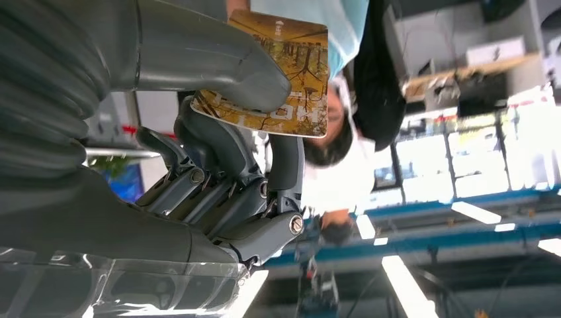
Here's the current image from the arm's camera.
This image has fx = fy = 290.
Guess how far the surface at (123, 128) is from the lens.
Roughly 138.8 cm from the viewpoint.

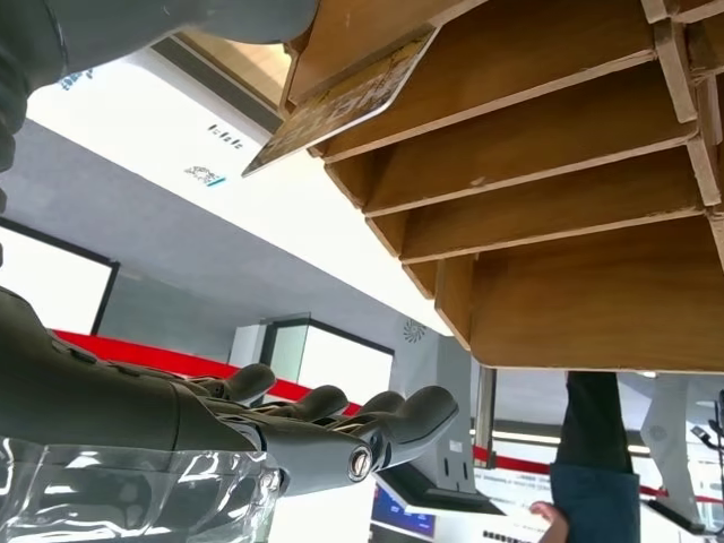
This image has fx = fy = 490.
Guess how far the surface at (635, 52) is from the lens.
Roughly 11.1 cm from the viewpoint.

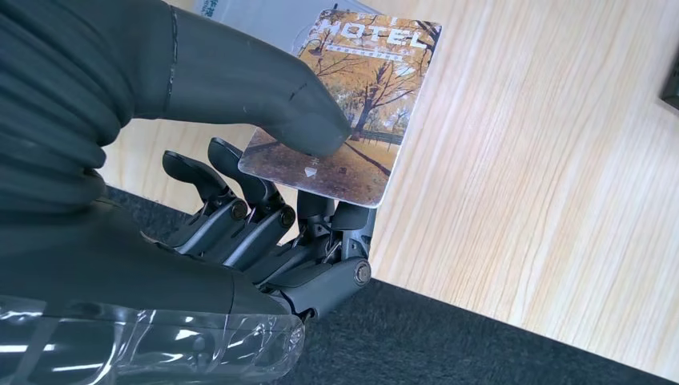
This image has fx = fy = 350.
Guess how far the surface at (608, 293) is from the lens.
Roughly 29.5 cm from the viewpoint.

